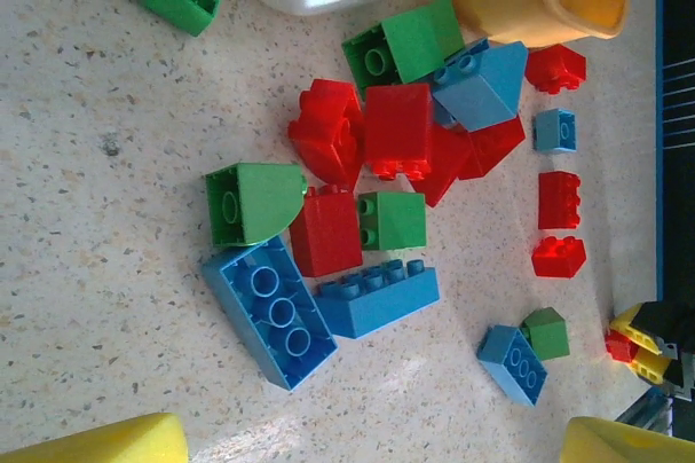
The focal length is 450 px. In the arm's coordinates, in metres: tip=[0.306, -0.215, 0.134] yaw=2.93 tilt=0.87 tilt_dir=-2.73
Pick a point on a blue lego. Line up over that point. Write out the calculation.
Blue lego: at (255, 281)
Going straight down, the gripper lands at: (168, 355)
Gap right in the picture ≈ 0.031 m
Gap up in the picture ≈ 0.030 m
Picture right, in the arm's axes = (cos(yaw), sin(yaw)) = (cos(2.93), sin(2.93)) = (-0.978, 0.210)
Picture up, in the arm's axes = (-sin(yaw), cos(yaw)) = (-0.210, -0.978)
Move = gap right · picture right + gap up · picture up = 0.031 · (-0.978, 0.210) + 0.030 · (-0.210, -0.978) = (-0.037, -0.023) m
Goal = tip + move = (0.306, -0.215) + (-0.037, -0.023) = (0.269, -0.238) m
Distance to move = √((-0.037)² + (-0.023)²) = 0.044 m
Lined up to begin with (within 0.02 m)? 0.044 ≥ 0.02, so no
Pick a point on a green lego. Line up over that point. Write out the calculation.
Green lego: at (255, 199)
Going straight down, the gripper lands at: (168, 355)
Gap right in the picture ≈ 0.022 m
Gap up in the picture ≈ 0.063 m
Picture right, in the arm's axes = (cos(yaw), sin(yaw)) = (cos(2.93), sin(2.93)) = (-0.978, 0.210)
Picture up, in the arm's axes = (-sin(yaw), cos(yaw)) = (-0.210, -0.978)
Move = gap right · picture right + gap up · picture up = 0.022 · (-0.978, 0.210) + 0.063 · (-0.210, -0.978) = (-0.035, -0.057) m
Goal = tip + move = (0.306, -0.215) + (-0.035, -0.057) = (0.271, -0.272) m
Distance to move = √((-0.035)² + (-0.057)²) = 0.067 m
Lined up to begin with (within 0.02 m)? 0.067 ≥ 0.02, so no
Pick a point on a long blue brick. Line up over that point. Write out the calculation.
Long blue brick: at (507, 355)
Going straight down, the gripper lands at: (168, 355)
Gap right in the picture ≈ 0.226 m
Gap up in the picture ≈ -0.026 m
Picture right, in the arm's axes = (cos(yaw), sin(yaw)) = (cos(2.93), sin(2.93)) = (-0.978, 0.210)
Picture up, in the arm's axes = (-sin(yaw), cos(yaw)) = (-0.210, -0.978)
Move = gap right · picture right + gap up · picture up = 0.226 · (-0.978, 0.210) + (-0.026) · (-0.210, -0.978) = (-0.216, 0.073) m
Goal = tip + move = (0.306, -0.215) + (-0.216, 0.073) = (0.090, -0.142) m
Distance to move = √((-0.216)² + 0.073²) = 0.228 m
Lined up to begin with (within 0.02 m)? 0.228 ≥ 0.02, so no
